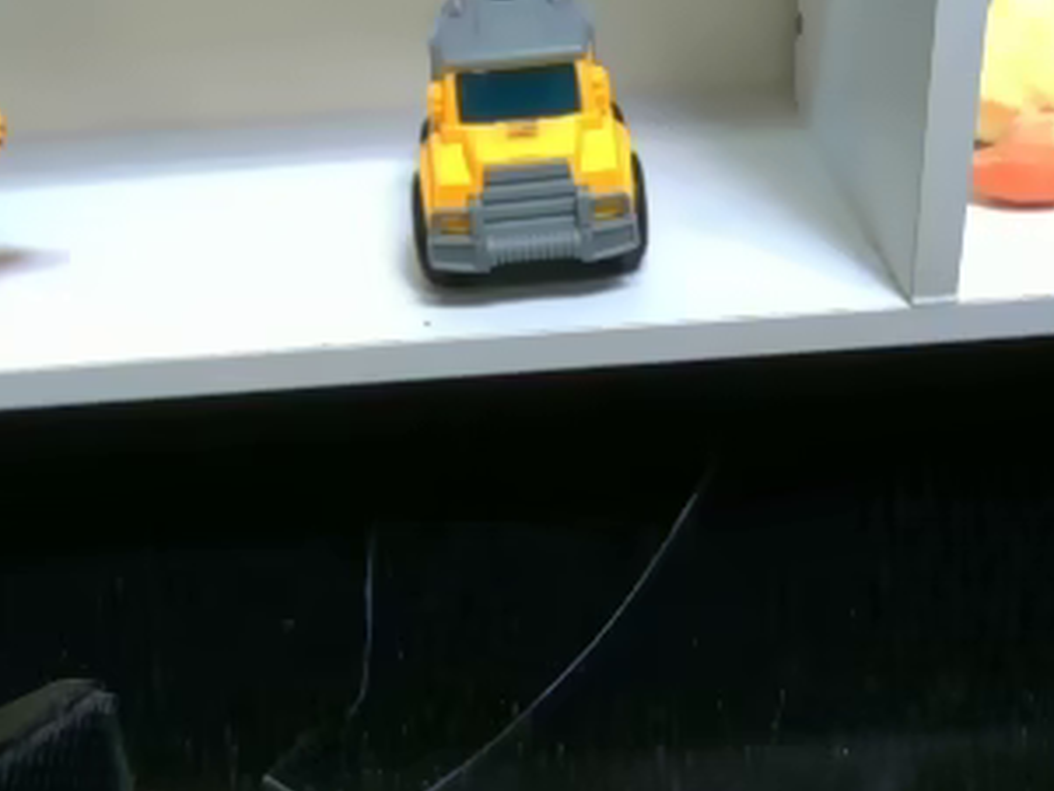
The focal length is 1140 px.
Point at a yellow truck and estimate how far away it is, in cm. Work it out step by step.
Position in the image: (527, 134)
Opposite edges: (421, 129), (628, 129)
Apparent size = 628 - 421 = 207 px
Real size ~ 5.8 cm
Distance from the camera = focal length * real size / apparent size = 1140 * 5.8 / 207 = 31.9 cm
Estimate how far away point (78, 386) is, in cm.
30.2
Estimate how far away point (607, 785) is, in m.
0.29
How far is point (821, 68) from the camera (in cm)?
38.8
